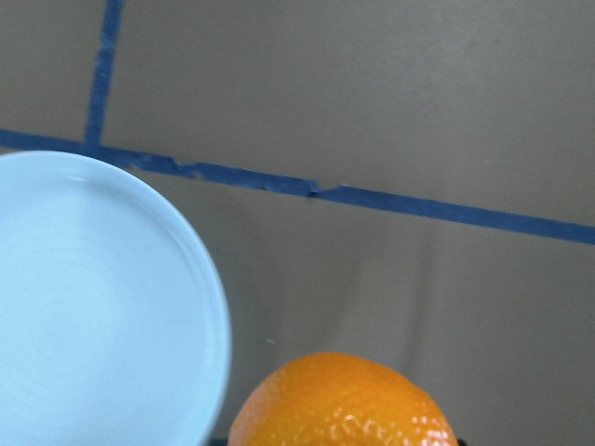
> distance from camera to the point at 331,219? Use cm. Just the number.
23.9
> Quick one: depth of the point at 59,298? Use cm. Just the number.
23.4
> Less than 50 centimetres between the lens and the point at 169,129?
Yes.
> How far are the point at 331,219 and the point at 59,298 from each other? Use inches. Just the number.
6.1
